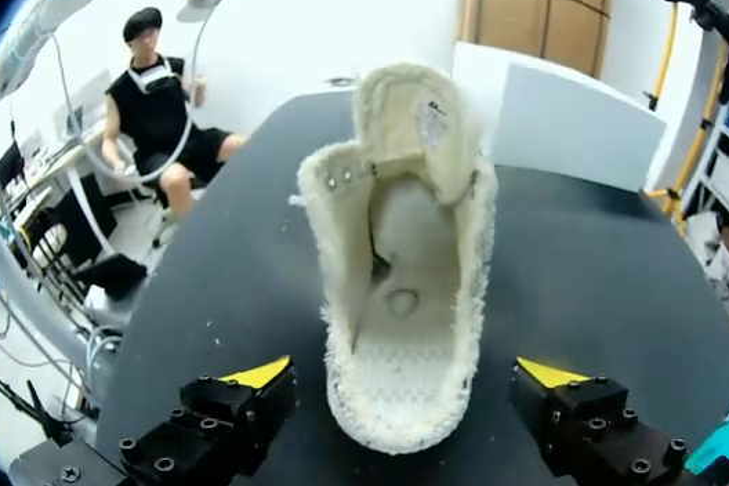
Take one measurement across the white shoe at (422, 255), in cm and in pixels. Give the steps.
True size: about 7.9 cm
Endpoints: (321, 269), (491, 246)
Apparent size = sqrt((491 - 321)^2 + (269 - 246)^2) = 172 px
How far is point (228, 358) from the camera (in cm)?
15.9
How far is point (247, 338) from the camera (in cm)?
17.1
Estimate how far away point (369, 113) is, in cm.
15.4
